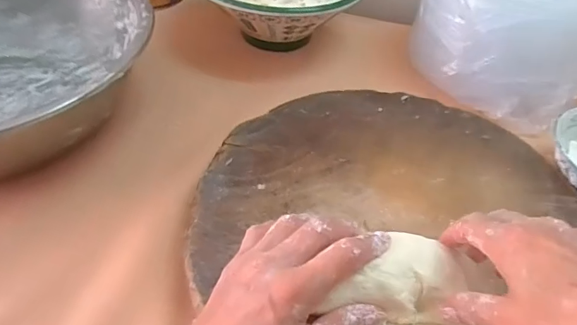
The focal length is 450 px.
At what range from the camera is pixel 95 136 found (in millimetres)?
464

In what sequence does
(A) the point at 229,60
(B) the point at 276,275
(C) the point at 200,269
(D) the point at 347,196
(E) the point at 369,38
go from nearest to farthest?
(B) the point at 276,275
(C) the point at 200,269
(D) the point at 347,196
(A) the point at 229,60
(E) the point at 369,38

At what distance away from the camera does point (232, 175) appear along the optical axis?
41.4 centimetres

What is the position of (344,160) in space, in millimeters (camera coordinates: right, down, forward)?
(55, -2, 437)

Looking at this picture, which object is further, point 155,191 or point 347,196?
point 155,191

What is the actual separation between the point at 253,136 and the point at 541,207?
0.280 metres

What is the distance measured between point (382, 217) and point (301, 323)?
0.164 metres

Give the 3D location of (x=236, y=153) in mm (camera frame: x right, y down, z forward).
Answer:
(-48, -9, 433)

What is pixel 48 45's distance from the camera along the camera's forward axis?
0.605 metres

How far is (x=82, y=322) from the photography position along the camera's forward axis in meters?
0.362

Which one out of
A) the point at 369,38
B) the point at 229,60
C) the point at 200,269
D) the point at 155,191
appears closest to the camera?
the point at 200,269

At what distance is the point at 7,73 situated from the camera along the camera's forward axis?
559mm

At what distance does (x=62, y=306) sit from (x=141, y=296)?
0.186 ft

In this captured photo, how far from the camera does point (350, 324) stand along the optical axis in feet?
0.877

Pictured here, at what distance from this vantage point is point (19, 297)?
14.71 inches

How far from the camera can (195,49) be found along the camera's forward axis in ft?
1.880

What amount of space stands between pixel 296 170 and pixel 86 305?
0.659 ft

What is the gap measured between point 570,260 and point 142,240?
33.4 centimetres

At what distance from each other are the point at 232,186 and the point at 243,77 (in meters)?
0.222

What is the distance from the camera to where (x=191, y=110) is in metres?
0.533

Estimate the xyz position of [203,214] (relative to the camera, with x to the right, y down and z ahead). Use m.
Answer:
(-0.070, 0.043, 0.387)

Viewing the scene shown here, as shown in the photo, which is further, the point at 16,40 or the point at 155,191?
the point at 16,40

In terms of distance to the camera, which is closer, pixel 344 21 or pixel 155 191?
pixel 155 191
